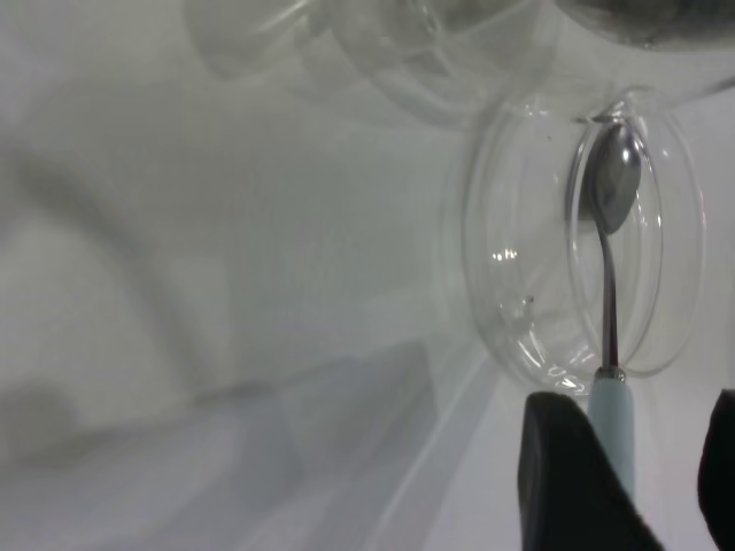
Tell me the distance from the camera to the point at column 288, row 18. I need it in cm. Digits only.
14.0

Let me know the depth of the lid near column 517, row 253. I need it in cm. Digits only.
19.5

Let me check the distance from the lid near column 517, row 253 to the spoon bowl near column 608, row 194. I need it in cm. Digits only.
4.9

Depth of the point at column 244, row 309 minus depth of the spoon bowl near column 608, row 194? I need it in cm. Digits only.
-9.0

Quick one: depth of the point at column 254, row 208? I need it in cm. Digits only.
13.6

